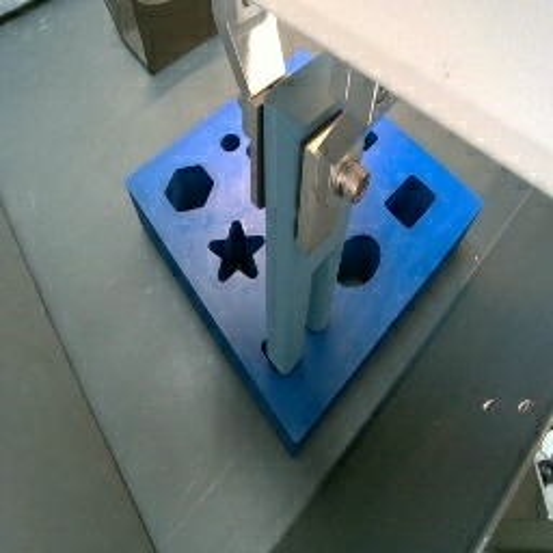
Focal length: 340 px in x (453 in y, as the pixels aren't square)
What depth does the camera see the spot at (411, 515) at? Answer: ~15.1 centimetres.
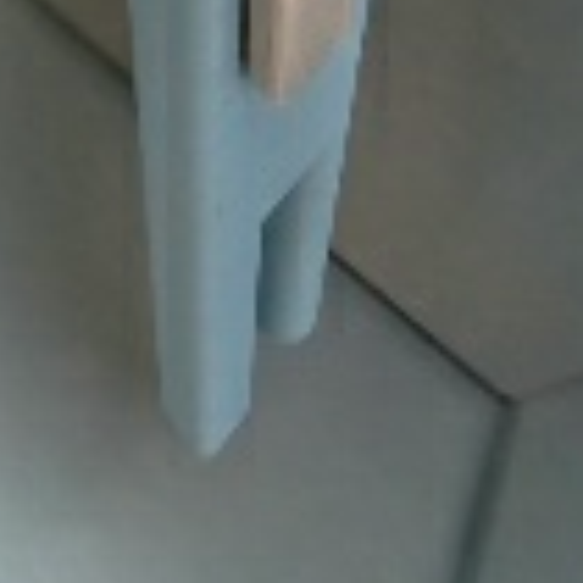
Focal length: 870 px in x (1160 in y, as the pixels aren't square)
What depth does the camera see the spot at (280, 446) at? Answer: ~37.1 centimetres.
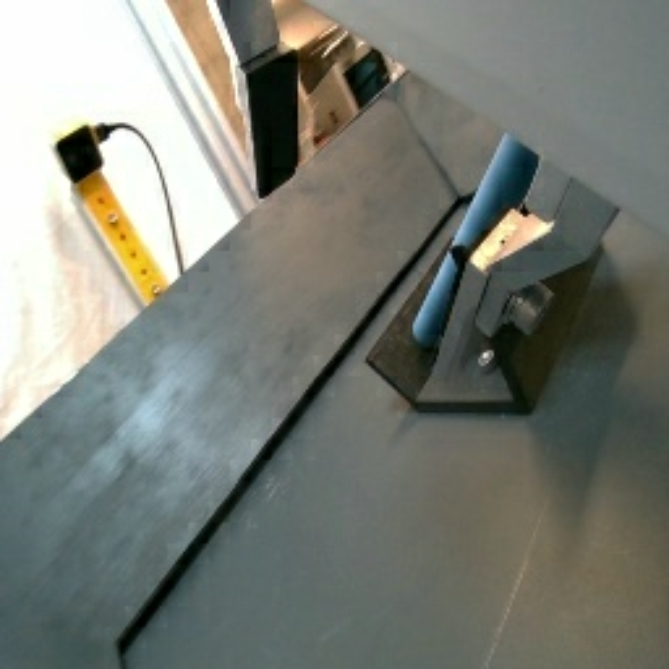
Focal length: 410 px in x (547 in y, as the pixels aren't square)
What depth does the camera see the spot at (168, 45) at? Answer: ~55.0 centimetres.
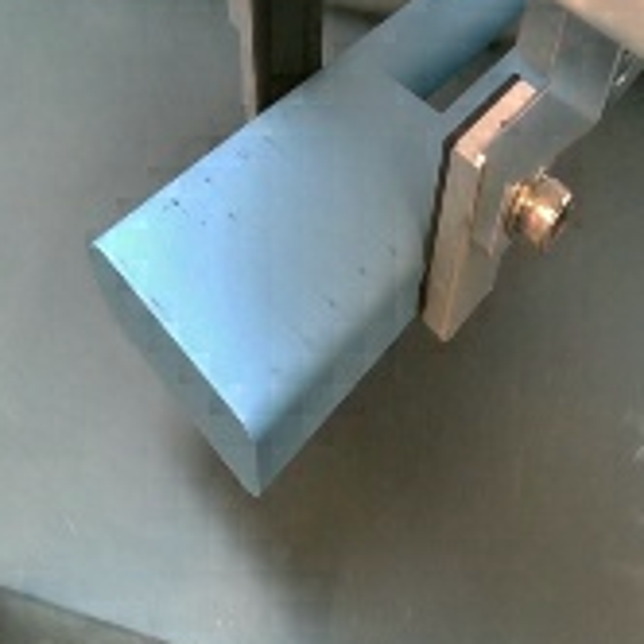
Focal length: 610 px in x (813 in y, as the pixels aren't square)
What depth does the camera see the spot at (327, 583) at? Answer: ~15.2 centimetres.
